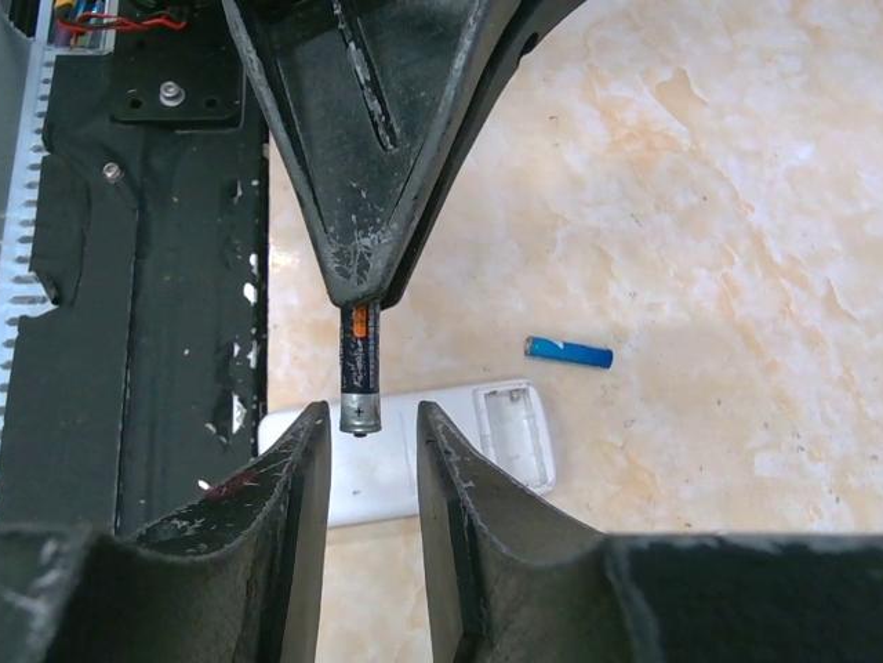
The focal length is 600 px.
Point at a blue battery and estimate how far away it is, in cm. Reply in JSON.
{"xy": [542, 348], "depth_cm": 29.5}
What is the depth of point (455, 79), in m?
0.12
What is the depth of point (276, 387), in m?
0.29
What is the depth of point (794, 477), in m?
0.29
